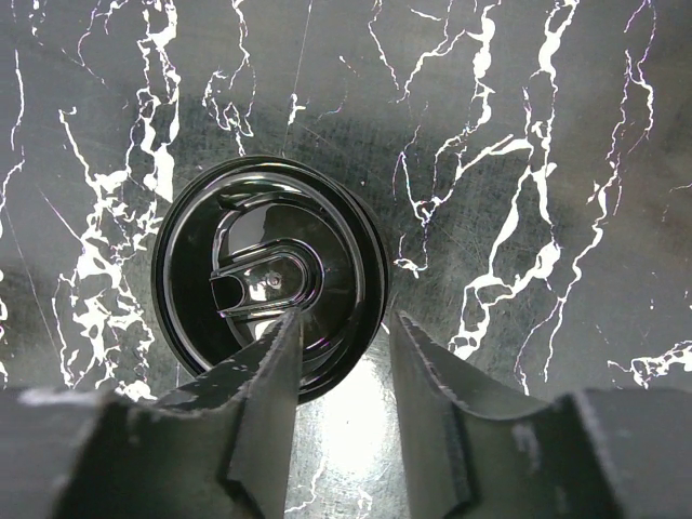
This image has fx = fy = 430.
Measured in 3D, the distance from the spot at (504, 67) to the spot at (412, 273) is 12 centimeters.
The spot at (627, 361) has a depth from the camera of 24 centimeters.
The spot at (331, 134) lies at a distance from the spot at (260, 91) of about 5 centimeters.
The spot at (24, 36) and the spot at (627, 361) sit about 39 centimeters from each other.
